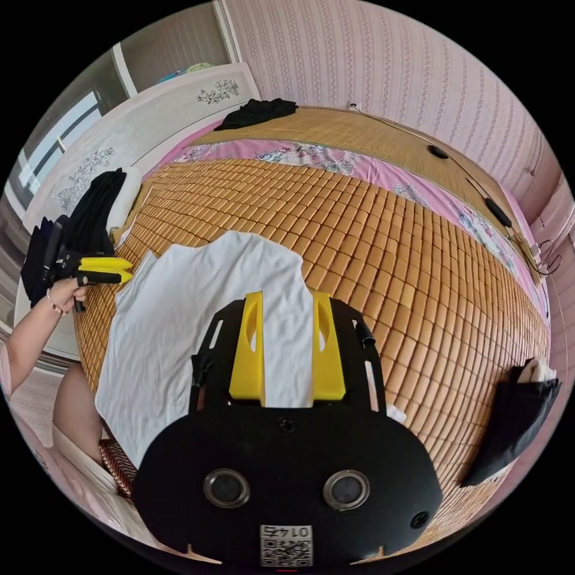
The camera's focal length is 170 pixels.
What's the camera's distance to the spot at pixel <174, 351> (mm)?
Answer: 227mm.
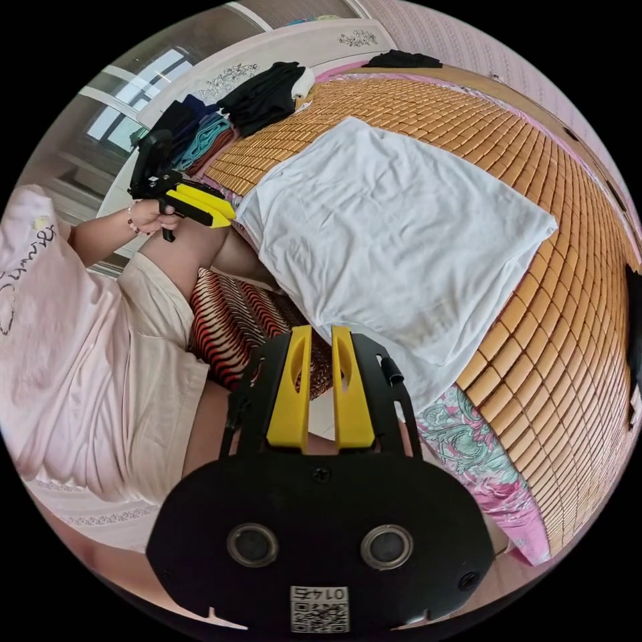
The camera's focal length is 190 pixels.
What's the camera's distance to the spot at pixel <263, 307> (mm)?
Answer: 407mm.
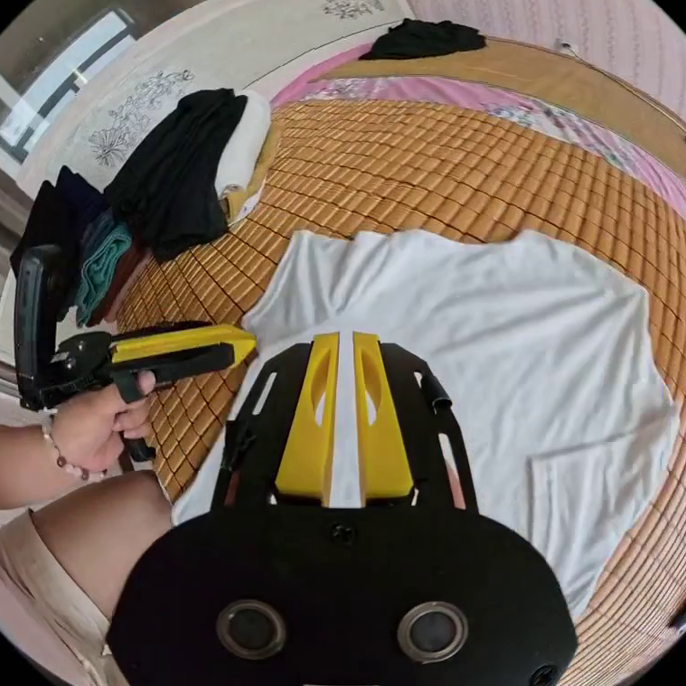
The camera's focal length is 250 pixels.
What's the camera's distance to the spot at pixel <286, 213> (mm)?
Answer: 355mm.
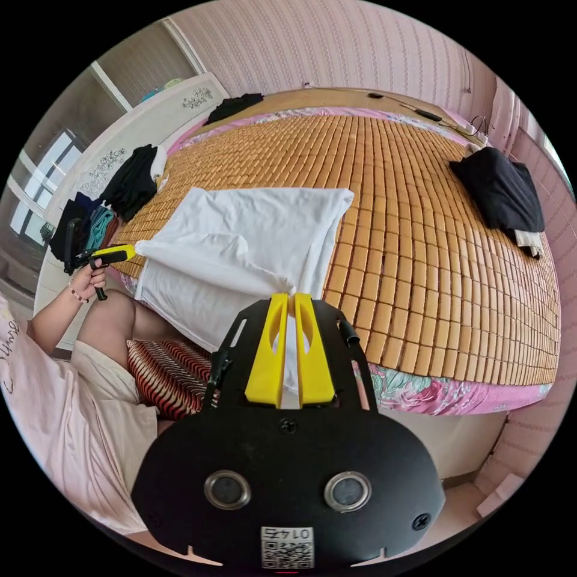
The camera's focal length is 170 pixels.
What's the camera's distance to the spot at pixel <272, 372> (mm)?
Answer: 66mm.
